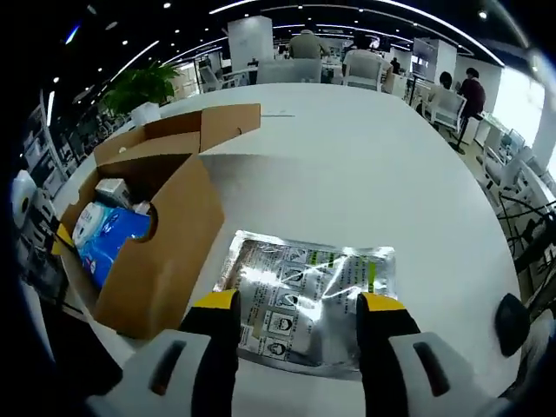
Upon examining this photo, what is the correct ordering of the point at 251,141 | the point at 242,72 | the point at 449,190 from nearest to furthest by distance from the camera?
1. the point at 449,190
2. the point at 251,141
3. the point at 242,72

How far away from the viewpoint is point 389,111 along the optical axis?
487 mm

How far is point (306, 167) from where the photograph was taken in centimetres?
26.6

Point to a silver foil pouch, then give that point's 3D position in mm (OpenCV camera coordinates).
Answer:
(305, 283), at (11, 62, 153)

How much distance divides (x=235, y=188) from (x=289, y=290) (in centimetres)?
15.7

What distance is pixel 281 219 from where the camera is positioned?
203 mm

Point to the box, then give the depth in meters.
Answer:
[168,252], 0.114 meters

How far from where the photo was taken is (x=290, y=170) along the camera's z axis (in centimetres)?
26.1

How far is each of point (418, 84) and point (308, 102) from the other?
319.9 cm

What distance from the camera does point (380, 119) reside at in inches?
16.63

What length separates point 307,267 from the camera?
6.43 inches

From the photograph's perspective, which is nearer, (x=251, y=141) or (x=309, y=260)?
(x=309, y=260)

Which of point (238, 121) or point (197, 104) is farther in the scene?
point (197, 104)

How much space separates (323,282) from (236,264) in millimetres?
84

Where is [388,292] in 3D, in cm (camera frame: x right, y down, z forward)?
(8.8, 7.3, 14.0)

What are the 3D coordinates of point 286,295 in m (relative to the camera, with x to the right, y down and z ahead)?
(-0.006, 0.071, 0.146)

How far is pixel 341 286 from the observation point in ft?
0.488

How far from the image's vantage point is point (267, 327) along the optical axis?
127mm

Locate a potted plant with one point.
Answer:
(144,87)

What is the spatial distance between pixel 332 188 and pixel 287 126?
0.740ft
